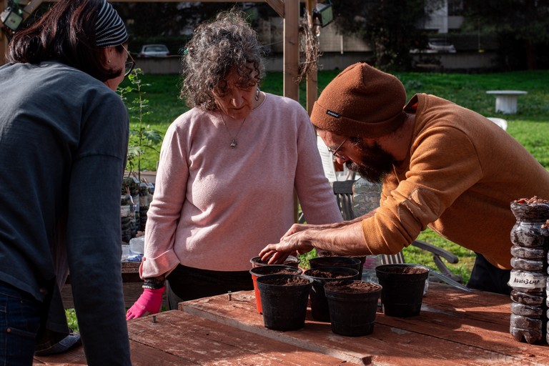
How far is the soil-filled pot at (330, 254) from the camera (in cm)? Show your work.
Endpoints: (317, 251), (364, 265)
True size ≈ 16.3 cm
Size in the image = sqrt((364 - 317)^2 + (265 - 251)^2) = 49 px
Focal length ≈ 690 px
Depth = focal length * true size / size in the image = 690 * 16.3 / 49 = 229.5 cm
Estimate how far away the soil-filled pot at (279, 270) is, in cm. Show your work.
Endpoints: (300, 268), (257, 312)
True size ≈ 19.4 cm
Size in the image = sqrt((300 - 257)^2 + (312 - 268)^2) = 62 px
Depth = focal length * true size / size in the image = 690 * 19.4 / 62 = 215.9 cm
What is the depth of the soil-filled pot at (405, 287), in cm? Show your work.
Endpoints: (402, 263), (402, 317)
True size ≈ 16.6 cm
Size in the image = 317 - 263 = 54 px
Depth = focal length * true size / size in the image = 690 * 16.6 / 54 = 212.1 cm
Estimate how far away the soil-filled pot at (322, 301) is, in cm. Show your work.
Endpoints: (303, 273), (358, 273)
True size ≈ 16.9 cm
Size in the image = 358 - 303 = 55 px
Depth = focal length * true size / size in the image = 690 * 16.9 / 55 = 212.0 cm
